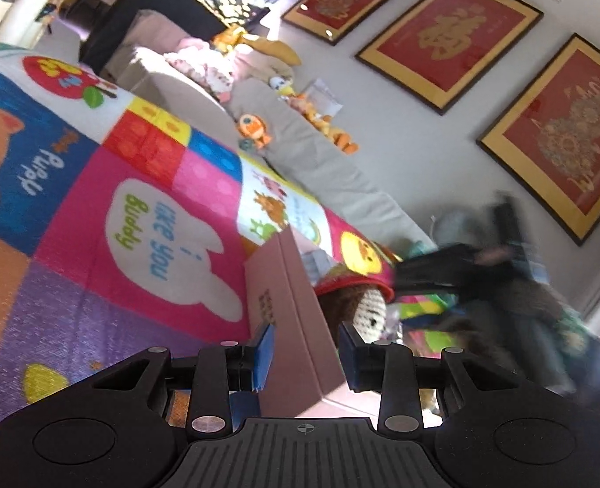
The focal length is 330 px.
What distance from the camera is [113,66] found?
143.1 cm

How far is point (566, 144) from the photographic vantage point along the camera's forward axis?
107.9 cm

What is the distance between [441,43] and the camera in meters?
1.456

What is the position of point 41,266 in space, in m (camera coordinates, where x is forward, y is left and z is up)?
(0.137, 0.141, -0.012)

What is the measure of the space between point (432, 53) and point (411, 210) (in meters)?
0.922

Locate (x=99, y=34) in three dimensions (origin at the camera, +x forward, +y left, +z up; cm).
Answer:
(148.9, 128.7, 134.2)

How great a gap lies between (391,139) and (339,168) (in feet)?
1.223

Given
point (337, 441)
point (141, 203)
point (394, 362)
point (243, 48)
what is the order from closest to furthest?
1. point (337, 441)
2. point (394, 362)
3. point (141, 203)
4. point (243, 48)

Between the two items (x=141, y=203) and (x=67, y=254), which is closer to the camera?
(x=67, y=254)

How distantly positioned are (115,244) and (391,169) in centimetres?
145.7

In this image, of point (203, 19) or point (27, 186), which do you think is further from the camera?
point (203, 19)

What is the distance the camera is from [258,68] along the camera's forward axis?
177.3 cm

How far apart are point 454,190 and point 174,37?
1.830 meters

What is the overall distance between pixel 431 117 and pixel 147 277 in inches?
62.21

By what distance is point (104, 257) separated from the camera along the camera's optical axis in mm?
187

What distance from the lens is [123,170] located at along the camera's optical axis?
280 millimetres

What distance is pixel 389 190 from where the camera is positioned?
4.849 feet

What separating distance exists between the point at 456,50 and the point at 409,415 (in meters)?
1.918

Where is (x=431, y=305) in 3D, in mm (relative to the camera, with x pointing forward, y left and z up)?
(599, -257, -120)

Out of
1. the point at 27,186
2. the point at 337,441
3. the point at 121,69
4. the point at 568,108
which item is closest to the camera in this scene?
the point at 337,441

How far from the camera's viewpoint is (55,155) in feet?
0.670

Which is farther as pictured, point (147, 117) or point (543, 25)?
point (543, 25)

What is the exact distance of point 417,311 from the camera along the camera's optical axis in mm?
575
